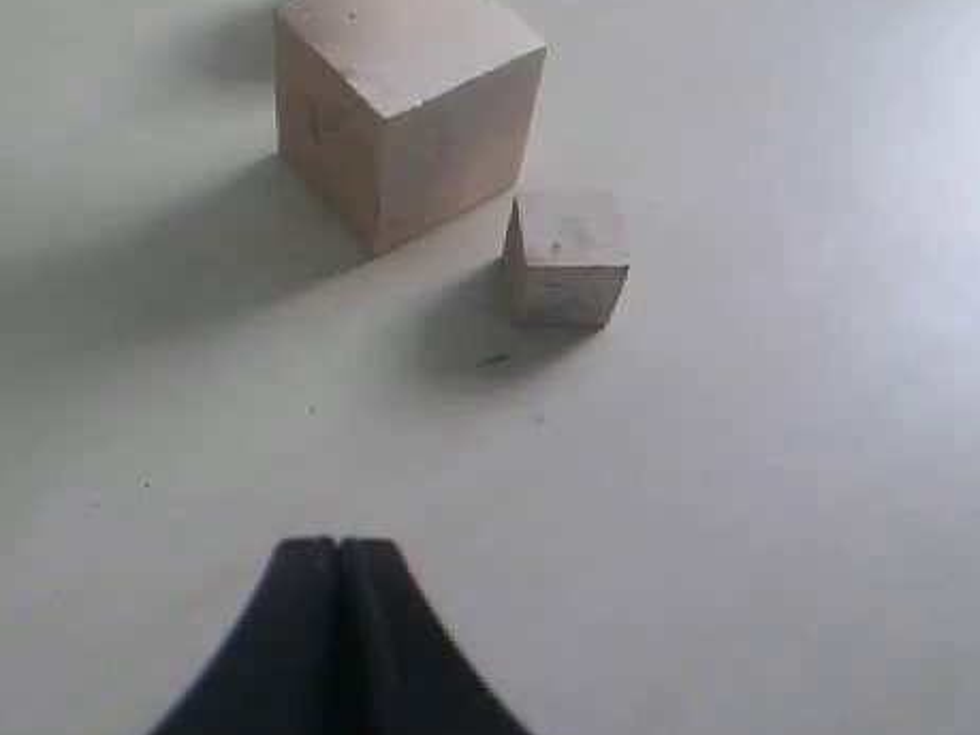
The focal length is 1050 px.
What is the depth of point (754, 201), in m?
0.477
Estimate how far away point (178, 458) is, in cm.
39.4
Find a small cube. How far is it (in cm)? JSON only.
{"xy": [564, 244], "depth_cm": 40.9}
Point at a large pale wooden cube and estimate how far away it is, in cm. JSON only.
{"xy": [408, 73], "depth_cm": 40.4}
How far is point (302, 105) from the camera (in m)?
0.444
